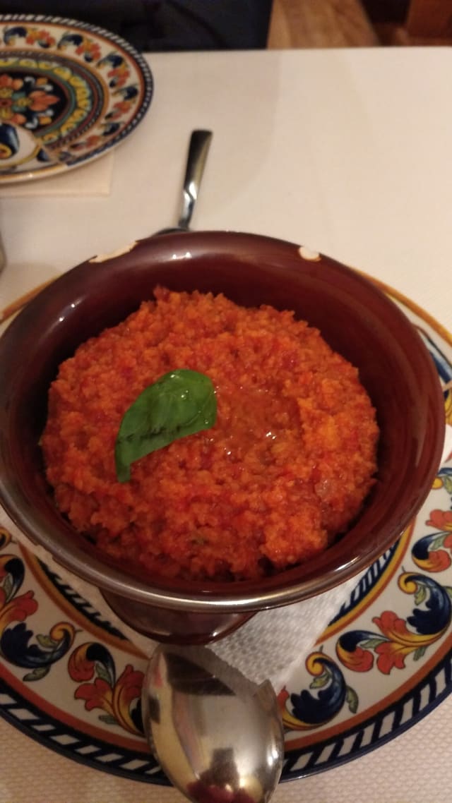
Input: I'm curious how wide the tomato bread soup located at (223,466) is. Use inches. Answer in a sentence.
Output: That'd be about 4.8 inches.
Input: How far does the silver spoon located at (191,178) lie from the point of view of this shot (inches)? Answer in a sentence.
Output: It's 19.7 inches away.
Input: Say the depth of the tomato bread soup located at (223,466). Use inches. Answer in a sentence.
Output: It's roughly 12.7 inches from the lens.
Input: What distance separates the green basil leaf located at (164,416) from the tomato bread soup located at (223,466) (inches)? Tell me briefly.
Output: 1.2 inches or so.
